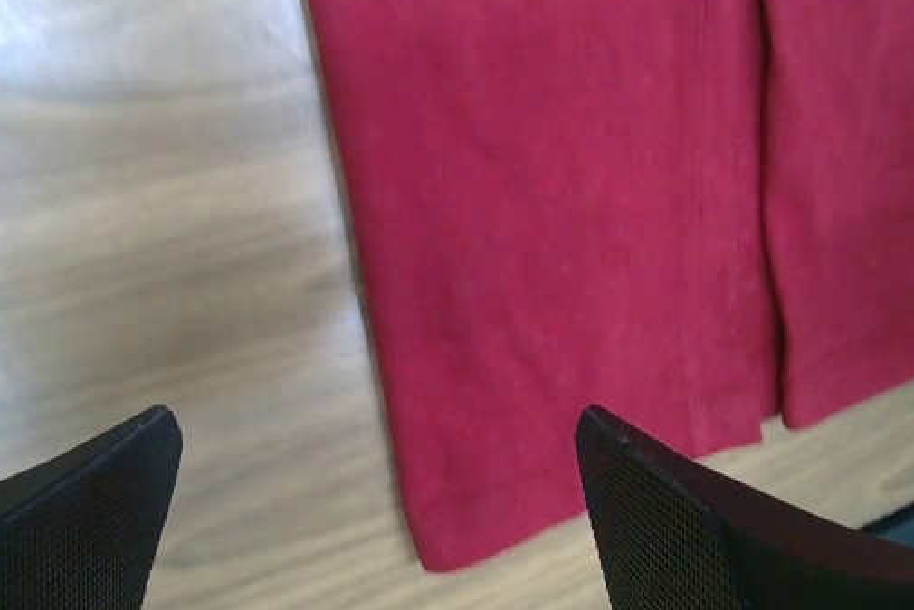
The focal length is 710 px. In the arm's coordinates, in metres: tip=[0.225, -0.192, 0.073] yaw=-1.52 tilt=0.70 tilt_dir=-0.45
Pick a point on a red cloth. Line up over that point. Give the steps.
Red cloth: at (540, 57)
Going straight down, the gripper lands at: (301, 345)
Offset right in the picture: about 0.070 m
Offset up in the picture: about 0.080 m
Picture right, in the arm's axes = (cos(yaw), sin(yaw)) = (cos(-1.52), sin(-1.52)) = (0.051, -0.999)
Picture up, in the arm's axes = (-sin(yaw), cos(yaw)) = (0.999, 0.051)
Move = offset right * picture right + offset up * picture up = 0.070 * (0.051, -0.999) + 0.080 * (0.999, 0.051) = (0.083, -0.066) m
Goal = tip + move = (0.225, -0.192) + (0.083, -0.066) = (0.308, -0.258) m
Length of the move = sqrt(0.083^2 + (-0.066)^2) = 0.106 m
Lined up before moving (within 0.02 m)? 0.106 >= 0.02, so no
